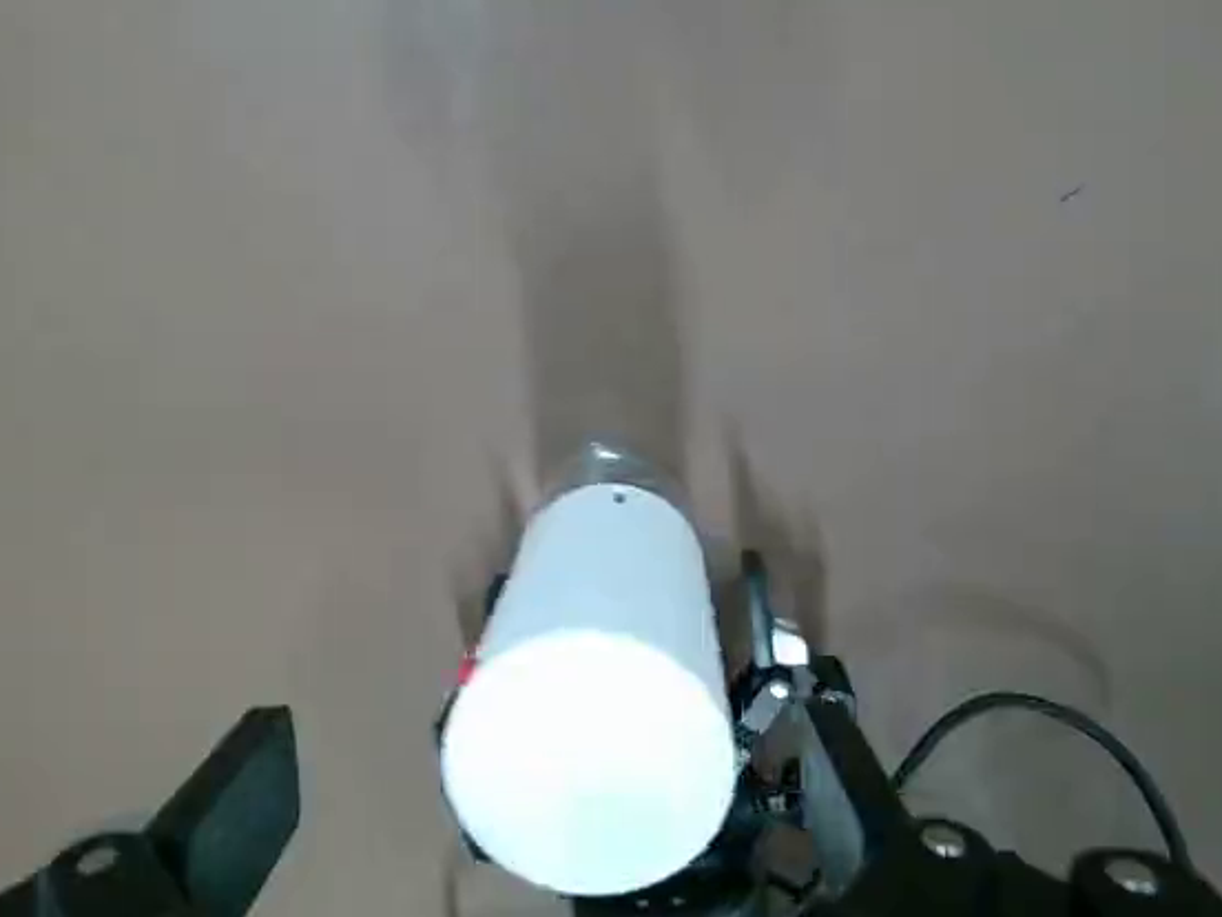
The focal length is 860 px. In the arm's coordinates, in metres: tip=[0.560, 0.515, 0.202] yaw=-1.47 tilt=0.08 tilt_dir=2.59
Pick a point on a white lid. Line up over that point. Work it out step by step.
White lid: at (594, 716)
Spot straight below the gripper: (559, 690)
Gap right in the picture: about 0.007 m
Gap up in the picture: about -0.005 m
Picture right, in the arm's axes = (cos(yaw), sin(yaw)) = (cos(-1.47), sin(-1.47)) = (0.101, -0.995)
Picture up, in the arm's axes = (-sin(yaw), cos(yaw)) = (0.995, 0.101)
Move = gap right * picture right + gap up * picture up = 0.007 * (0.101, -0.995) + (-0.005) * (0.995, 0.101) = (-0.004, -0.007) m
Target = tip + move = (0.560, 0.515) + (-0.004, -0.007) = (0.556, 0.508) m
Length of the move = sqrt((-0.004)^2 + (-0.007)^2) = 0.008 m
Lined up before moving (within 0.02 m)? 0.008 < 0.02, so yes
